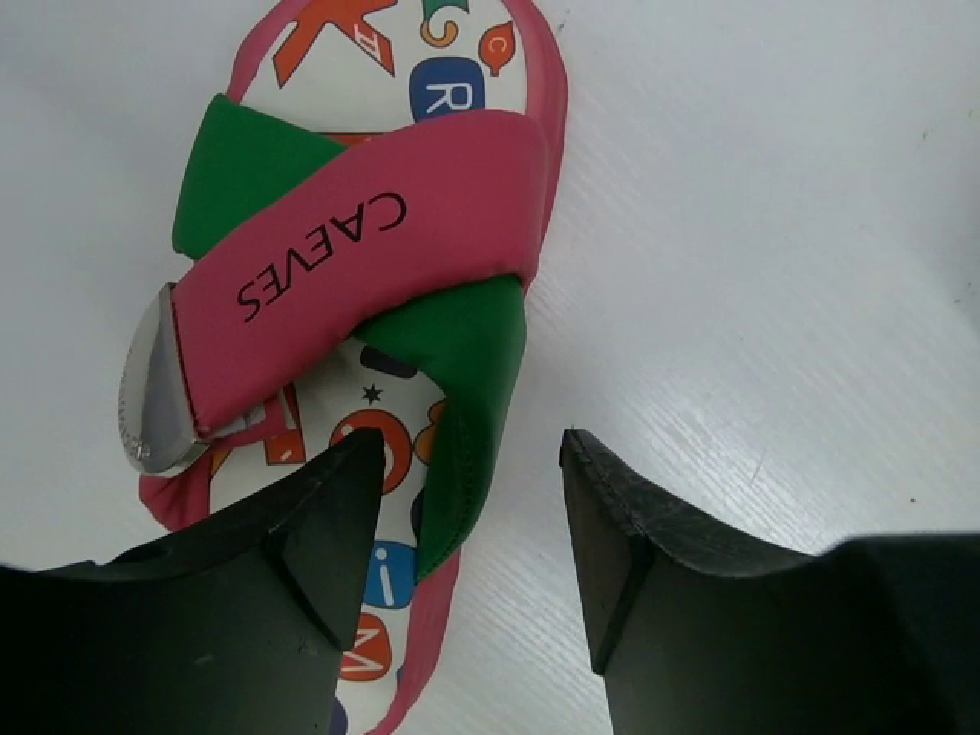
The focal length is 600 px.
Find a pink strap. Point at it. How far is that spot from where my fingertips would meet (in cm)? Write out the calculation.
Where the fingertips would meet: at (470, 441), depth ≈ 14.9 cm
Pink strap: at (431, 207), depth ≈ 13.0 cm
Forward = object depth - fingertip depth = 13.0 - 14.9 = -1.9 cm
Right of the fingertips ≈ -0.8 cm
Down from the fingertips ≈ -5.3 cm
Straight-line distance = sqrt(forward^2 + right^2 + down^2) = sqrt((-1.9)^2 + (-0.8)^2 + (-5.3)^2) = 5.7 cm
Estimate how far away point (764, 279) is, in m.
0.21
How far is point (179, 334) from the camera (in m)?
0.15
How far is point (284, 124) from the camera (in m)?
0.16
